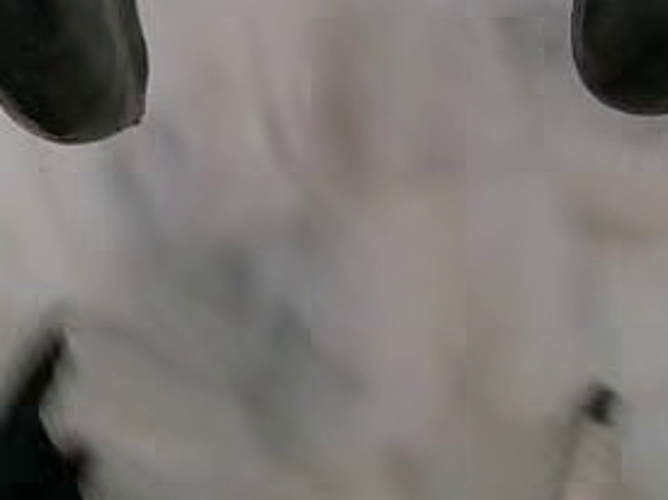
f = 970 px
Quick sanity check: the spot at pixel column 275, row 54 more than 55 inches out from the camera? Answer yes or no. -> No
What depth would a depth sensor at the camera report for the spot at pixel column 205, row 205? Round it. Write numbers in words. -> Thirty-three inches
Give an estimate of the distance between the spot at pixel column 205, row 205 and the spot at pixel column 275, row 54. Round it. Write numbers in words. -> Six inches
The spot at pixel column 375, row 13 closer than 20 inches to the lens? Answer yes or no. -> No
